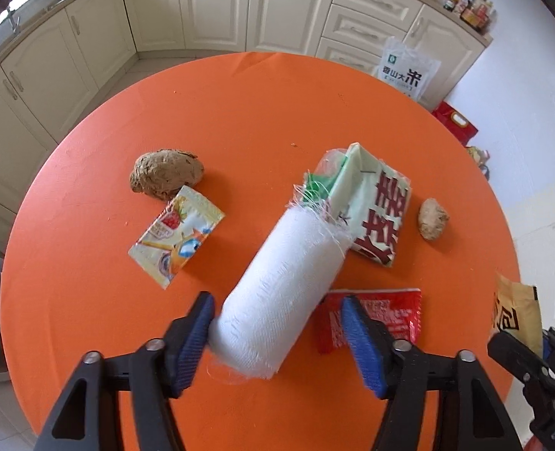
- What is the true 3D distance from the small colourful sachet @ (177, 237) to the orange round table @ (238, 122) in m? Leave out the unit.
= 0.127
- distance from the surface at (265, 173) to the red wrapper @ (384, 314) in m? Leave out the unit.
= 0.137
- Compare the surface at (164, 160) with the surface at (265, 173): which one is closer to the camera?
= surface at (164, 160)
- The surface at (96, 193) is how far from the surface at (90, 265) in m? Leave out the unit.
= 0.062
- The orange round table @ (238, 122): more than 0.4m from the lens or not? Write 1 for yes and 0 for no.
= 0
- I want to know how far the red wrapper @ (384, 314) is from the camera. [m] Leave out the unit.
= 0.151
